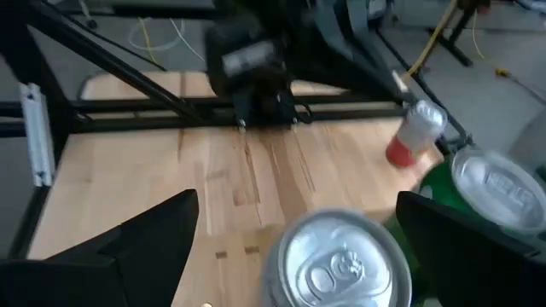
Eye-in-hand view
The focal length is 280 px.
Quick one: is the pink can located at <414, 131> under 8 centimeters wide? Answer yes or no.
Yes
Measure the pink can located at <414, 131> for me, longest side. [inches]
5.2 inches
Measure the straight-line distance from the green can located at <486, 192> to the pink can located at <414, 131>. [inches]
14.3 inches
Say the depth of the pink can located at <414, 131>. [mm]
484 millimeters
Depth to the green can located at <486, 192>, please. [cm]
14.8 centimeters
